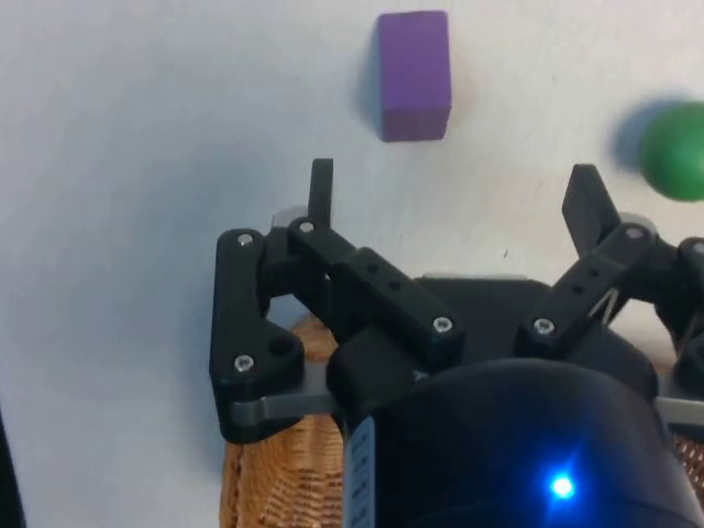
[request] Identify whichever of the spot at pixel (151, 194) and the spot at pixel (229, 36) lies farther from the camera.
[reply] spot at pixel (151, 194)
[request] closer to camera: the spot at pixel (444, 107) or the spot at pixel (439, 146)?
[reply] spot at pixel (444, 107)
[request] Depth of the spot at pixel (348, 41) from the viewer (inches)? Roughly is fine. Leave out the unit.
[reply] 11
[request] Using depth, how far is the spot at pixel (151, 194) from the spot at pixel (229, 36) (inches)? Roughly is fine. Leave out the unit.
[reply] 4
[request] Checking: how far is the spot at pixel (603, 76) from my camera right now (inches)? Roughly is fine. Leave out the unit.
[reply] 12
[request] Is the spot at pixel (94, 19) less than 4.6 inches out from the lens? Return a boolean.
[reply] False
